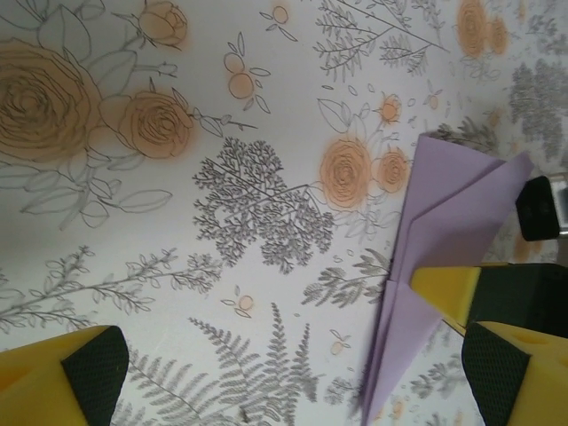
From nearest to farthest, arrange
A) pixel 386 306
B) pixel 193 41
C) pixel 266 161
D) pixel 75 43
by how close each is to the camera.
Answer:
pixel 75 43, pixel 193 41, pixel 266 161, pixel 386 306

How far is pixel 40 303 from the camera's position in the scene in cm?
12.1

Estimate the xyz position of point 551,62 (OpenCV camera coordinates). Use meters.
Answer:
(0.273, -0.156, 0.354)

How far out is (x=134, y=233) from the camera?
0.14 metres

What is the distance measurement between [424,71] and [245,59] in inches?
5.45

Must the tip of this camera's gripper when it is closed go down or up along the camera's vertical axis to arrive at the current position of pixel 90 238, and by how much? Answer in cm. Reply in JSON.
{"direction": "up", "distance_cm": 2.5}

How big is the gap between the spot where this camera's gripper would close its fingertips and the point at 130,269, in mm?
78

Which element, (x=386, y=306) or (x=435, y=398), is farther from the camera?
(x=435, y=398)

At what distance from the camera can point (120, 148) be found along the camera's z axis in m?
0.13

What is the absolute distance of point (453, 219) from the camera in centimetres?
25.0

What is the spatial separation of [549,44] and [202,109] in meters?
0.38

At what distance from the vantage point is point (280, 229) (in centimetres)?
17.7

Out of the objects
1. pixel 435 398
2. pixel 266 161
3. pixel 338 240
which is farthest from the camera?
pixel 435 398

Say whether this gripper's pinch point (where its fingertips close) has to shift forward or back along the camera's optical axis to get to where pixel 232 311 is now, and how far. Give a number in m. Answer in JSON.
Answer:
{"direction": "forward", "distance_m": 0.071}

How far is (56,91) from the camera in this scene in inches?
4.65

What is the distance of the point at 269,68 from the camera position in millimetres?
165

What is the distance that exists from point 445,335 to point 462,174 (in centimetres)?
13.1

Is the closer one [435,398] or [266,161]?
[266,161]

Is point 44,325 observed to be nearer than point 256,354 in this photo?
Yes

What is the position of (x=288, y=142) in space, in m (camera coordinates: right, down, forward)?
(0.001, -0.036, 0.175)

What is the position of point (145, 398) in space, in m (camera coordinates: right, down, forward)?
(-0.060, 0.078, 0.144)

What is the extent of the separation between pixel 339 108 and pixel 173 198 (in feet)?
0.34

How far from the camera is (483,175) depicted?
0.847ft

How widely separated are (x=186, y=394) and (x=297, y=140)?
0.13 m

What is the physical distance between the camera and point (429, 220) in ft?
0.80

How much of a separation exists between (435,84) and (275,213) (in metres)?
0.16

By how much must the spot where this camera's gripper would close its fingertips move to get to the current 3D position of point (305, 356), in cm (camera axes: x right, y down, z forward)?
(0.9, 4.6, 10.1)
